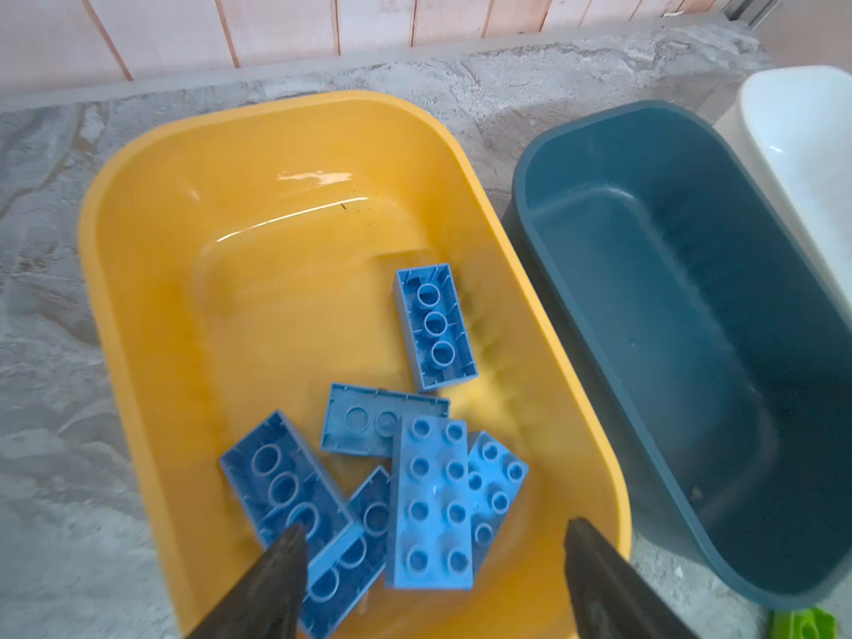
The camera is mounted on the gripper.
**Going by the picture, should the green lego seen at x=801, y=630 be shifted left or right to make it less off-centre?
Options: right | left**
left

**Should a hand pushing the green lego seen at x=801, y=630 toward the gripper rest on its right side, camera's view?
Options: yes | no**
yes

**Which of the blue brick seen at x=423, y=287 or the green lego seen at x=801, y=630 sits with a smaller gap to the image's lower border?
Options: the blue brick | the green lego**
the green lego

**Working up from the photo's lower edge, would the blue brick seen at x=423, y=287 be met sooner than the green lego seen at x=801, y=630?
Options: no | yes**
no

